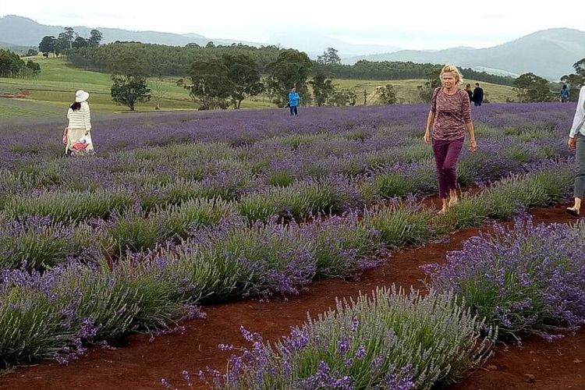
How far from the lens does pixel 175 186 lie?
23.0ft

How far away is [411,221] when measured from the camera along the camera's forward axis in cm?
549

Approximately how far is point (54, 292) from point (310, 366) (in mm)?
1615

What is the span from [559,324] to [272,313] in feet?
5.65

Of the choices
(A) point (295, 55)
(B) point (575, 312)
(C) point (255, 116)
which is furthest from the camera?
(A) point (295, 55)

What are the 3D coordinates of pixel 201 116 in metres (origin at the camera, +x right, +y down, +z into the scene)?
(-4.03, -3.48, 25.75)

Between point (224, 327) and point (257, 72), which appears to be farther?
point (257, 72)

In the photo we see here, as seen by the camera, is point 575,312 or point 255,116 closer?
point 575,312

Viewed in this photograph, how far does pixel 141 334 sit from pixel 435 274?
1.85 meters

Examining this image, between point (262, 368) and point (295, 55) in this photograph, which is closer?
point (262, 368)

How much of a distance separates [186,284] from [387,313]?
148 centimetres

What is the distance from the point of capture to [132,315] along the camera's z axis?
10.5ft

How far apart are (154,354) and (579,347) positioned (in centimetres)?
231

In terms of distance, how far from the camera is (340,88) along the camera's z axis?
78625mm

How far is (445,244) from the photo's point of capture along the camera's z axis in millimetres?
5344

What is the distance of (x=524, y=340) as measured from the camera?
10.7 ft

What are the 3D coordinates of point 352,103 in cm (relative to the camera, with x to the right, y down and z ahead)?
(655, -993, 6281)

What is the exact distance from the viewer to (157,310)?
3.36 meters

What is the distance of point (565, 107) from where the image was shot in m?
23.9

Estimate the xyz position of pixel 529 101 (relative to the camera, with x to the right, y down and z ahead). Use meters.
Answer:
(22.55, -8.95, 55.25)

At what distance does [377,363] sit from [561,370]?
129 centimetres

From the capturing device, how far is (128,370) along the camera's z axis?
110 inches

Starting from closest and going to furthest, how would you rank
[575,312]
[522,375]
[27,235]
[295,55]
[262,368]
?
[262,368]
[522,375]
[575,312]
[27,235]
[295,55]
